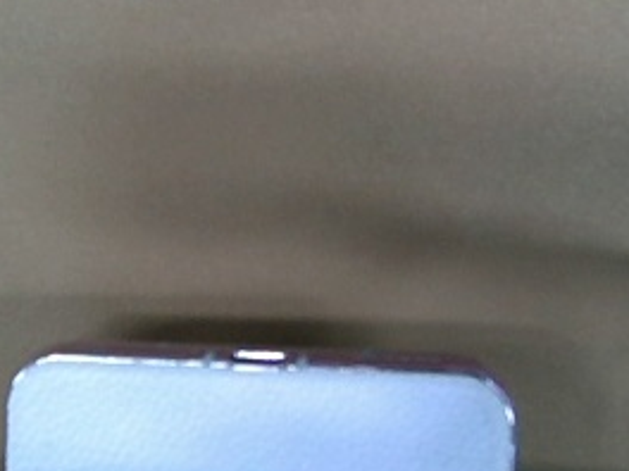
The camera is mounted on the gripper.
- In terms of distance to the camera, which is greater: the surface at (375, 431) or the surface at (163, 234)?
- The surface at (163, 234)
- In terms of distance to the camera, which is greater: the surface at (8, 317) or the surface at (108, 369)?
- The surface at (8, 317)
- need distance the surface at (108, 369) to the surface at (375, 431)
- Roughly 0.040 m
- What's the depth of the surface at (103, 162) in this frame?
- Roughly 0.163 m
